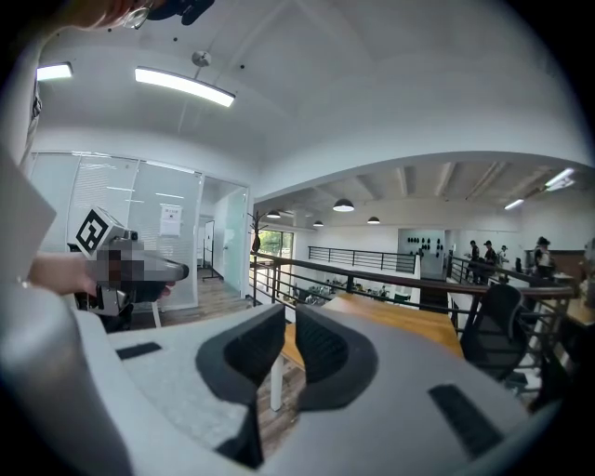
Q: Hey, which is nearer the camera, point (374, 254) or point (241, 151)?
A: It's point (241, 151).
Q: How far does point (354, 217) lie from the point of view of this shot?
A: About 6.84 metres from the camera.
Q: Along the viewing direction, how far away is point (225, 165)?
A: I'd say 2.33 metres.
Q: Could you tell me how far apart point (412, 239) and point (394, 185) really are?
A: 3.23 metres
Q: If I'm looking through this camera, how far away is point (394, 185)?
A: Close to 4.55 metres.
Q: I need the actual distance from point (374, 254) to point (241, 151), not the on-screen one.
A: ~6.91 metres
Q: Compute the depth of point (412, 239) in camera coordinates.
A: Estimated at 5.79 metres.
